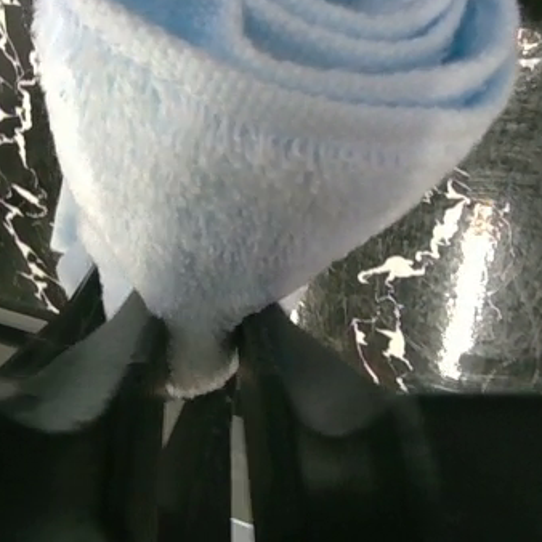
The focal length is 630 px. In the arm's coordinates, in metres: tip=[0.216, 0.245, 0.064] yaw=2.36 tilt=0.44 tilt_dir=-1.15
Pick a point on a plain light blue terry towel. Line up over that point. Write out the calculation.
Plain light blue terry towel: pixel (276, 12)
Spot straight below the gripper: (279, 155)
Error right in the image ≈ 0.019 m
Error up in the image ≈ 0.076 m
Image right, in the arm's axes = (cos(yaw), sin(yaw)) = (cos(2.36), sin(2.36)) = (-0.710, 0.704)
Image up, in the arm's axes = (-sin(yaw), cos(yaw)) = (-0.704, -0.710)
Move = error right × image right + error up × image up = 0.019 × (-0.710, 0.704) + 0.076 × (-0.704, -0.710) = (-0.067, -0.041) m
Target = tip + move = (0.216, 0.245) + (-0.067, -0.041) = (0.149, 0.204) m
Distance to move = √((-0.067)² + (-0.041)²) = 0.079 m
Lined up before moving (within 0.02 m)? 0.079 ≥ 0.02, so no
